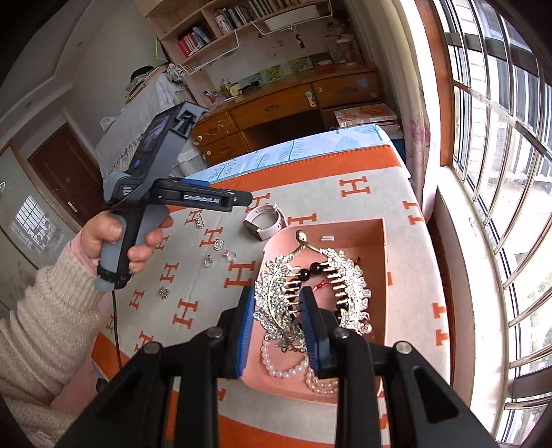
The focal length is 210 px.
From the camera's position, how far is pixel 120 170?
1.550m

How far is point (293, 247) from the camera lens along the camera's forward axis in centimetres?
26.1

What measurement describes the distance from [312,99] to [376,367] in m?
1.140

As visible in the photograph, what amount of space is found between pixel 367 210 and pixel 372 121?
24.34 inches

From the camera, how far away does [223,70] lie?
123.7cm

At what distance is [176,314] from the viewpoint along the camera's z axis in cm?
29.5

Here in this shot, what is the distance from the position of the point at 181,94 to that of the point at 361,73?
122.4 cm

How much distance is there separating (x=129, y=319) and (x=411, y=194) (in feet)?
1.832

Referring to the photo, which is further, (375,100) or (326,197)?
(375,100)

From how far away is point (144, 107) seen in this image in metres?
1.162

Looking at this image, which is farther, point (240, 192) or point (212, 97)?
point (212, 97)

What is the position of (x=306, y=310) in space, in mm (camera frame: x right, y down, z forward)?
(14, 35, 95)

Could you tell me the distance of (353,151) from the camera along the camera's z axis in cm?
37.7

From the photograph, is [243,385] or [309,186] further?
[309,186]

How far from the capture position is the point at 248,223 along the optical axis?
326mm

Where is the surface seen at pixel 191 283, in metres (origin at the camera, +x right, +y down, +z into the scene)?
(-0.142, 0.077, 0.325)

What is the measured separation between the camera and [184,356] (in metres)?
0.066
